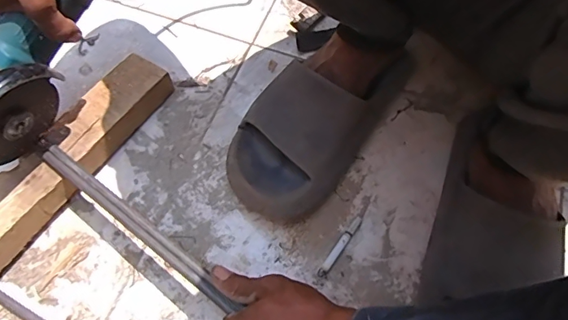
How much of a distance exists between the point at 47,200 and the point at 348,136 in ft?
0.999

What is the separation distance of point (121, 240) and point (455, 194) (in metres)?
0.341

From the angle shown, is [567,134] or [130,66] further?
[130,66]

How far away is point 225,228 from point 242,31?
0.270 meters

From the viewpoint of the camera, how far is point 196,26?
587mm

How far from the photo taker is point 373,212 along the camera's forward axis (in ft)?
1.565

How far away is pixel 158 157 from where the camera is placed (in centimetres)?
50.0

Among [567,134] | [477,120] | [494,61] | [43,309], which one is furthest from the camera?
[477,120]

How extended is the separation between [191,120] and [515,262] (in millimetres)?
364

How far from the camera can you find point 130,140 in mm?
505

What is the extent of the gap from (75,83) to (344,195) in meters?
0.350

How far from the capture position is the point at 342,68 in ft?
1.555

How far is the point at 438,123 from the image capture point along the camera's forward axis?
527 mm

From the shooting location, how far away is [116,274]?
44.5cm

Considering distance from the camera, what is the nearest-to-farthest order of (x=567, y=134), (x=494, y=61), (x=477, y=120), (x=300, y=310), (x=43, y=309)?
1. (x=567, y=134)
2. (x=300, y=310)
3. (x=494, y=61)
4. (x=43, y=309)
5. (x=477, y=120)

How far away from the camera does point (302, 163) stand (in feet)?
1.456

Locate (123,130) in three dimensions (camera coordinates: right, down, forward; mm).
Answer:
(-176, -33, 486)

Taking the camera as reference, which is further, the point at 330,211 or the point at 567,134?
the point at 330,211

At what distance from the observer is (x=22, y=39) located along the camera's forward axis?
0.382 metres

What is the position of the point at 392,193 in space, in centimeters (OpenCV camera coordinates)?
(11.9, 3.5, 48.7)

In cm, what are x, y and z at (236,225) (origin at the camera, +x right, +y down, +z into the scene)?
(-5.0, 6.7, 46.8)

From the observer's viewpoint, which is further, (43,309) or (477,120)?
(477,120)

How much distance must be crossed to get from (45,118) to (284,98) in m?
0.235
